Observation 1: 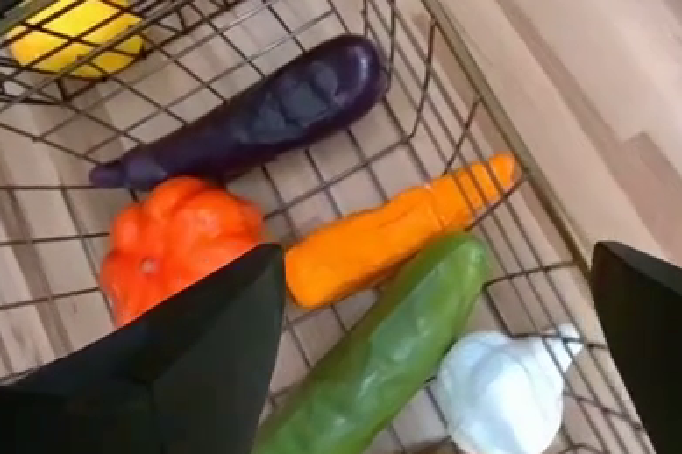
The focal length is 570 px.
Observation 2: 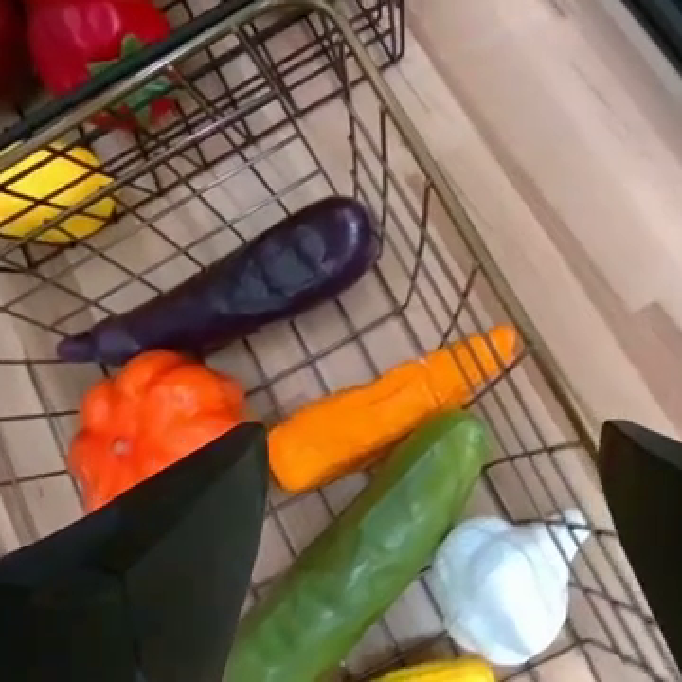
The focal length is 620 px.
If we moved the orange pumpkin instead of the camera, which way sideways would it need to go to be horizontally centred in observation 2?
right
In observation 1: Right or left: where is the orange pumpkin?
left
